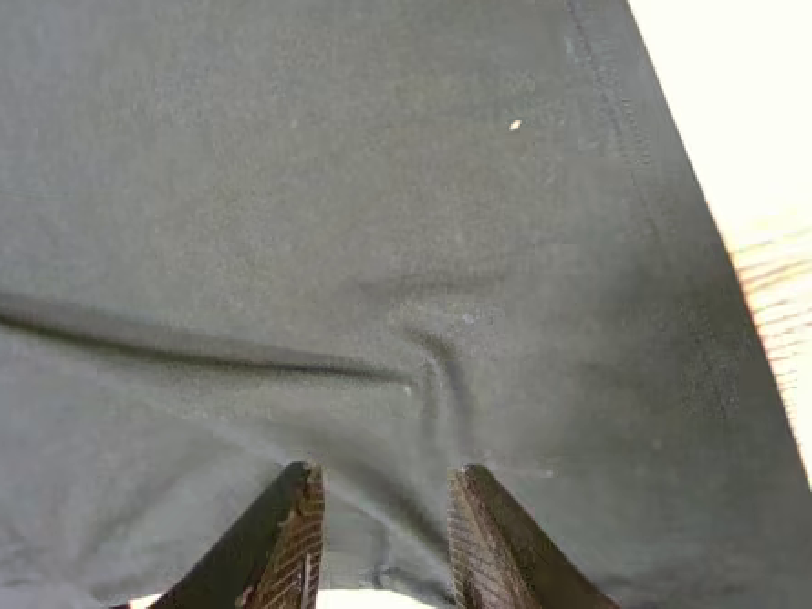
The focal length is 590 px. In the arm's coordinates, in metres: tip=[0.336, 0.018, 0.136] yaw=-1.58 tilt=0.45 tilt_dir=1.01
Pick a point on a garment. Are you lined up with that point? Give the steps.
Garment: pixel (256, 214)
Spot straight below the gripper: (529, 300)
Offset right in the image ≈ -0.124 m
Offset up in the image ≈ 0.028 m
Image right, in the arm's axes = (cos(yaw), sin(yaw)) = (cos(-1.58), sin(-1.58)) = (-0.009, -1.000)
Image up, in the arm's axes = (-sin(yaw), cos(yaw)) = (1.000, -0.009)
Move = offset right · image right + offset up · image up = -0.124 · (-0.009, -1.000) + 0.028 · (1.000, -0.009) = (0.029, 0.124) m
Goal = tip + move = (0.336, 0.018) + (0.029, 0.124) = (0.365, 0.142) m
Length of the move = √(0.029² + 0.124²) = 0.127 m
Lined up (within 0.02 m)? 0.127 ≥ 0.02, so no
